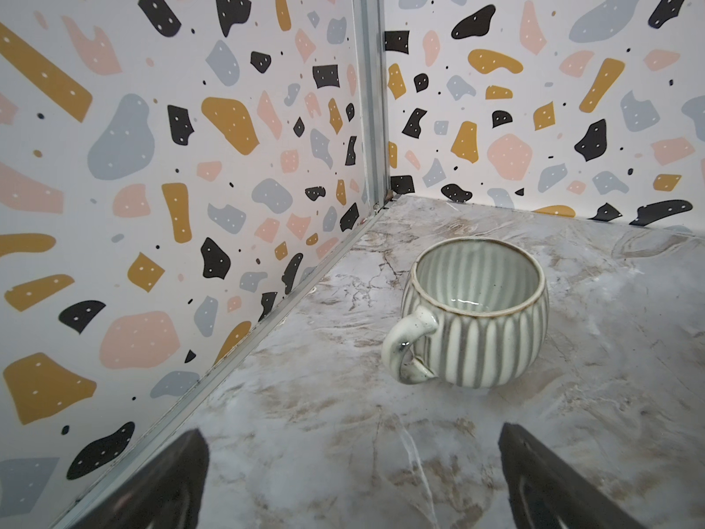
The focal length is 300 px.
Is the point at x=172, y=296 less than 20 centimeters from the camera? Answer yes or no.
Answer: no
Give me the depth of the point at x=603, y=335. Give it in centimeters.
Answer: 24 centimeters
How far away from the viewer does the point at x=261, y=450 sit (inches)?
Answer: 8 inches
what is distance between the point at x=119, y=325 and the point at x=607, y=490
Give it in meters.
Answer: 0.36 meters
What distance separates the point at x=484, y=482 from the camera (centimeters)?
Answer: 17 centimeters
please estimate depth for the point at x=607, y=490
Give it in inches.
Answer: 6 inches
